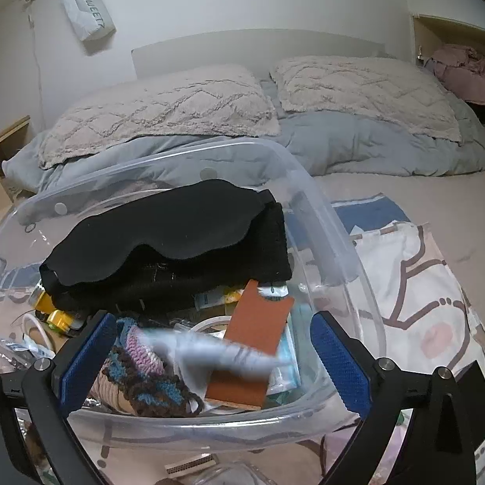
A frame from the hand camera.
Would nudging the camera rightward bring the black sleep mask closer to the middle of the view? Return JSON.
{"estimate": "no"}
Two claims: the brown card at (x=257, y=322) is to the left of the black sleep mask, or the brown card at (x=257, y=322) is to the right of the black sleep mask, from the camera's view. Which direction appears in the true claim: left or right? Return JSON.
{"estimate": "right"}
If you index the photo as a matrix with rows counted from the top, does the brown card at (x=257, y=322) sit in a later row than the black sleep mask? Return JSON.
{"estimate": "yes"}
